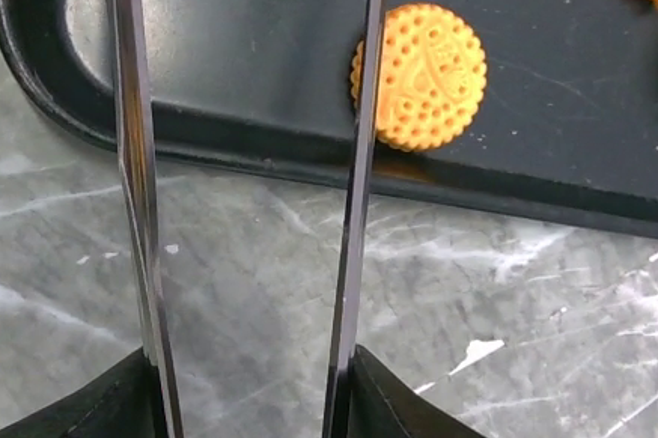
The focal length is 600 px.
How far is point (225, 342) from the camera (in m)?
0.218
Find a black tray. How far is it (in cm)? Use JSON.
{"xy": [592, 133], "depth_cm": 23.4}
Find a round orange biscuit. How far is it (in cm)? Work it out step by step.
Position in the image: (432, 57)
Edges: (427, 148), (439, 6)
Span in pixels = √((439 - 427)² + (148 - 6)²) = 143 px
Physical span ≈ 4.6 cm
Distance = focal length × physical span / span in pixels = 600 × 4.6 / 143 = 19.3 cm
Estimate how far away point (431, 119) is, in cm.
20.2
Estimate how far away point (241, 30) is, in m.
0.189
